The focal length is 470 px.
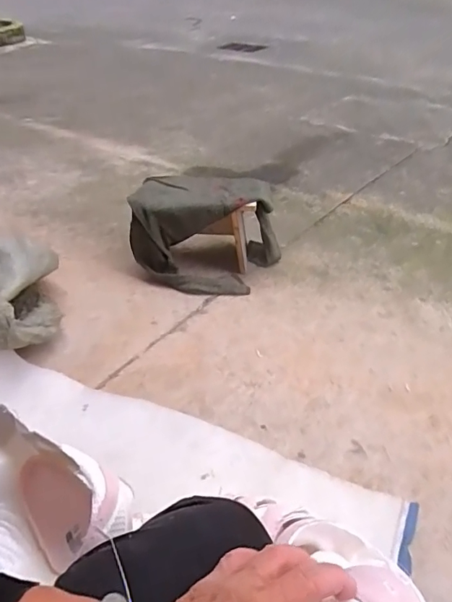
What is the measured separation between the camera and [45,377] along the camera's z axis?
3.455 ft

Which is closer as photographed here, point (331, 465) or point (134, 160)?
point (331, 465)

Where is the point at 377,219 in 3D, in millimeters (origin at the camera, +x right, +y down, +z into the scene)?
(554, -296, 1719)

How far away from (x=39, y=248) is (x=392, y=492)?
0.948 metres

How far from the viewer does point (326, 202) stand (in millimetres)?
1824

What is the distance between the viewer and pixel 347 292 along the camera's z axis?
4.410 feet

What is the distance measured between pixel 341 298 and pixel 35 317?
0.806 metres

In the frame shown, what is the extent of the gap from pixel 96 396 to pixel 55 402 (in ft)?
0.270

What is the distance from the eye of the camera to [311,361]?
112.9 cm

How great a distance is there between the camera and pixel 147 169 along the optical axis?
209.3 centimetres

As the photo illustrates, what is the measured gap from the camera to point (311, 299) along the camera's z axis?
132.0cm

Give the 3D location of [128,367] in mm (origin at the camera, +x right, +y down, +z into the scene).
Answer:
(-226, 154, 1097)

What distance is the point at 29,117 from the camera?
2575mm

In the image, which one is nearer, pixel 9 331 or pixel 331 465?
pixel 331 465

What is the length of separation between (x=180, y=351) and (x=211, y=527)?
807mm

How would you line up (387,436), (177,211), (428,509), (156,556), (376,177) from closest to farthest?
(156,556) → (428,509) → (387,436) → (177,211) → (376,177)

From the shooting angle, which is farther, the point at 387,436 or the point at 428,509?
the point at 387,436

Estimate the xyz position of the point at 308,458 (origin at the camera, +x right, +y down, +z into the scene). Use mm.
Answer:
(158, 302, 903)

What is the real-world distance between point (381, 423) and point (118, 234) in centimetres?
103.5

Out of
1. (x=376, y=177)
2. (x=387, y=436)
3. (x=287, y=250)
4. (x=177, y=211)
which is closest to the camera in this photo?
(x=387, y=436)

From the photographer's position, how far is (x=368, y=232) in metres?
1.655

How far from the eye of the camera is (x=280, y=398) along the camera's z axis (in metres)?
1.032

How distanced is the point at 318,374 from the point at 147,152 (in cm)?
160.1
